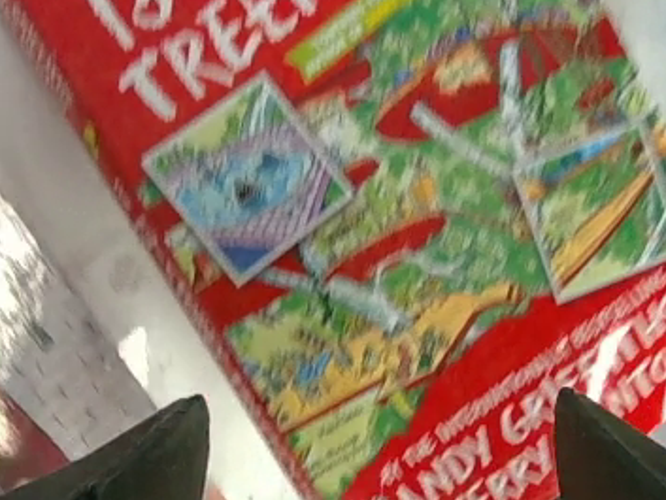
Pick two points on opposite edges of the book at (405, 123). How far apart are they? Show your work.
Actual size ~ 13.2 cm
Opposite edges: (164, 273), (598, 3)
Apparent size = sqrt((598 - 164)**2 + (273 - 3)**2) = 511 px
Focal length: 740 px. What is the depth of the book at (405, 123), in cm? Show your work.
Depth = focal length * actual size / apparent size = 740 * 13.2 / 511 = 19.1 cm
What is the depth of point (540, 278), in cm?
19.4
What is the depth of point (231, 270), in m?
0.182
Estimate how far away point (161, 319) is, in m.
0.250
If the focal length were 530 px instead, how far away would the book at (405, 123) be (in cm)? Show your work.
Depth = focal length * actual size / apparent size = 530 * 13.2 / 511 = 13.7 cm
